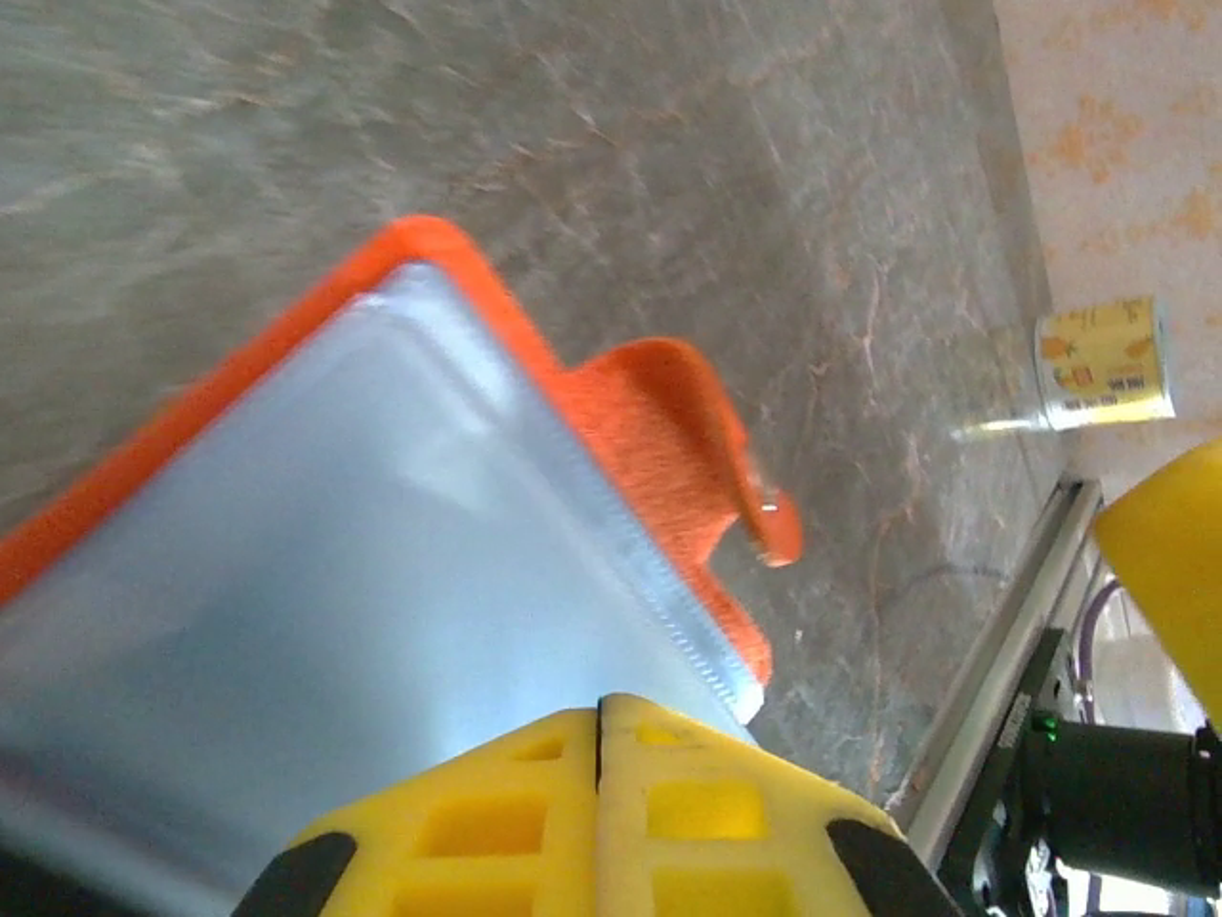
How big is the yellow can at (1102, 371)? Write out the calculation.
Real size: about 7.0 cm
Edge pixels: (1094, 306), (1109, 422)
Apparent size = sqrt((1109 - 1094)^2 + (422 - 306)^2) = 117 px
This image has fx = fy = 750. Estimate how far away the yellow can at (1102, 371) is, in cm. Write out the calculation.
Depth = focal length * real size / apparent size = 750 * 7.0 / 117 = 44.9 cm
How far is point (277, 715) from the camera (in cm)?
9.9
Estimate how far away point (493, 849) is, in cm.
7.1
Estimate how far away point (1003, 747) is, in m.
0.324
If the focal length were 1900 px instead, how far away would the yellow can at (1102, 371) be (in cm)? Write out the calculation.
Depth = focal length * real size / apparent size = 1900 * 7.0 / 117 = 113.7 cm
